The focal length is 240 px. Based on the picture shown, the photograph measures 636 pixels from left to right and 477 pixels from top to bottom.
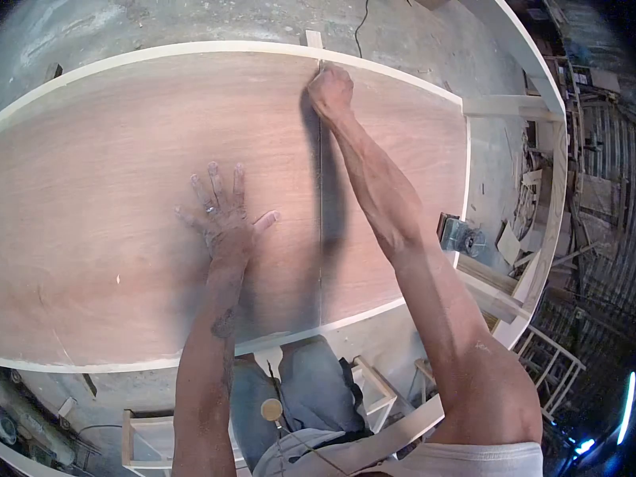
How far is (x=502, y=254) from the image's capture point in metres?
2.293

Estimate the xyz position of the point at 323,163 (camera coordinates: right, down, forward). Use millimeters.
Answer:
(11, -143, 450)

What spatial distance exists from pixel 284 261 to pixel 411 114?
458 millimetres

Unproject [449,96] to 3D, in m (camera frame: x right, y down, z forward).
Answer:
(0.411, -0.437, 0.579)

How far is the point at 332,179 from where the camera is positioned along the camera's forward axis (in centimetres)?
46.8

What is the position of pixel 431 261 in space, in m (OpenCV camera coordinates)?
(0.118, 0.023, 0.233)

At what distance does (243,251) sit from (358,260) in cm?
28.8

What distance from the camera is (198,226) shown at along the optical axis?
355 mm

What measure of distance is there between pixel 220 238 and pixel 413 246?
10.81 inches

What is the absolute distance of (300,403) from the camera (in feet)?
1.505

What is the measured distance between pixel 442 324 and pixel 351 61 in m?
0.588

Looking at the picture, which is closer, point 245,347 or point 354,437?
point 354,437

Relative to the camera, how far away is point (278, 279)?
47.4 centimetres

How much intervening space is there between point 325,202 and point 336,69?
10.01 inches

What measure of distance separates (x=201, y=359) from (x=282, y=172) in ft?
1.060

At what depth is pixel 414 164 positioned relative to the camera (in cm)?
54.0

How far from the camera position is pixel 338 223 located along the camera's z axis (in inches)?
19.81

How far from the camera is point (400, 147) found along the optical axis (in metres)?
0.504

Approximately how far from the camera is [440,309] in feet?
0.627
